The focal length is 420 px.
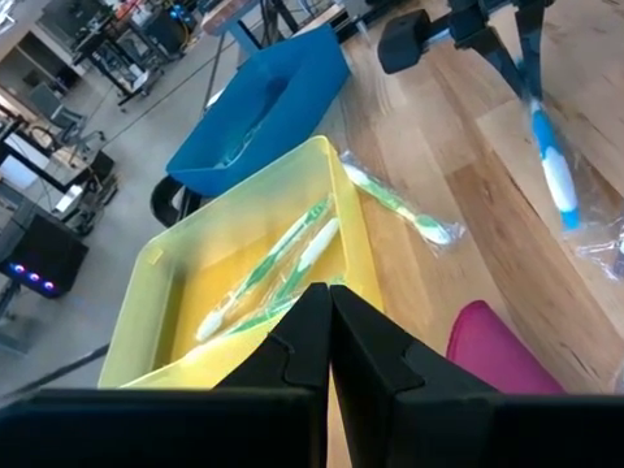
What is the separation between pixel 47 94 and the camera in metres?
4.921

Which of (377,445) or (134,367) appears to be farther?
(134,367)

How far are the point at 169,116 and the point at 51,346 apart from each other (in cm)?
257.2

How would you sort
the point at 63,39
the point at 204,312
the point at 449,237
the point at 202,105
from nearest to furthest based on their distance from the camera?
1. the point at 449,237
2. the point at 204,312
3. the point at 202,105
4. the point at 63,39

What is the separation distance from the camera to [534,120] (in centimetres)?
33.3

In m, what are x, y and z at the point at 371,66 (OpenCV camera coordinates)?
(0.078, -0.221, 0.563)

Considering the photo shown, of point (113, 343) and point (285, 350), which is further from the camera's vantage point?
point (113, 343)

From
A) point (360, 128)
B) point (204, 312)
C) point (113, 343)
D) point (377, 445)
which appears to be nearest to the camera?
point (377, 445)

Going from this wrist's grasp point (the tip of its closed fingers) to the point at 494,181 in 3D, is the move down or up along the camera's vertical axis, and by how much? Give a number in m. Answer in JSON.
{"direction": "up", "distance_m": 0.060}

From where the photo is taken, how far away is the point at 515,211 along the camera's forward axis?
0.301 meters

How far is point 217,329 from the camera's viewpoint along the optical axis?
15.99 inches

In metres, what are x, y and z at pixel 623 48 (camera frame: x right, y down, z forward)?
(0.239, -0.143, 0.333)

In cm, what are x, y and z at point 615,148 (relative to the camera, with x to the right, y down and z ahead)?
(20.0, -5.6, 28.6)

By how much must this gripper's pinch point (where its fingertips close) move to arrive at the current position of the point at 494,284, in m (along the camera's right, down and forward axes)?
(0.113, 0.012, 0.167)

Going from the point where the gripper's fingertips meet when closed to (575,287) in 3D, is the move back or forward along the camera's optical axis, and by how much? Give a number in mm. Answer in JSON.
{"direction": "forward", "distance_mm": 137}

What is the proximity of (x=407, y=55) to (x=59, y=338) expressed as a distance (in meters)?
3.074

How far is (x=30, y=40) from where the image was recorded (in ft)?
15.667

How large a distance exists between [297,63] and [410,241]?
404 mm

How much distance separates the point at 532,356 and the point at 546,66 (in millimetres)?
265

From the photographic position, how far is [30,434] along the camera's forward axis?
1.33 inches

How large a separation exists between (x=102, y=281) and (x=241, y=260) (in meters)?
2.796

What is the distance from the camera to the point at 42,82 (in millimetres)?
4875

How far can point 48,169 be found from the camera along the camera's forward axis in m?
4.470

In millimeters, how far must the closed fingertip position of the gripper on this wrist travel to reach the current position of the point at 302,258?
281

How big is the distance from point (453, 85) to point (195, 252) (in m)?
0.332

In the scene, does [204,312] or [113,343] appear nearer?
[113,343]

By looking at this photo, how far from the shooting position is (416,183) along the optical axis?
37.6 centimetres
